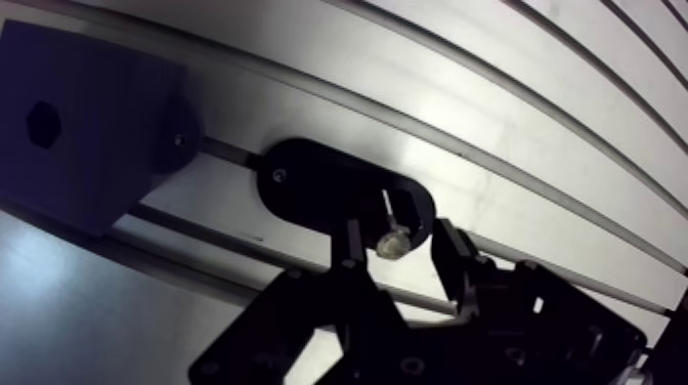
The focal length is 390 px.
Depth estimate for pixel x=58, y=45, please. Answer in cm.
Close to 11.9 cm.
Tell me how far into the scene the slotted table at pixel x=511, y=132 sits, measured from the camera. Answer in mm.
223 mm, roughly.
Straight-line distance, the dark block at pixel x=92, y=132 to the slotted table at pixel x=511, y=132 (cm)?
Best guess: 22.4 cm.
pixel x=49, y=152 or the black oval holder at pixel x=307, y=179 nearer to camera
Pixel x=49, y=152 is nearer the lens.
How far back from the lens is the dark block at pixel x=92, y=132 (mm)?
About 131 mm from the camera.
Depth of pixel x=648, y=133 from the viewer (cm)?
23.6 cm.
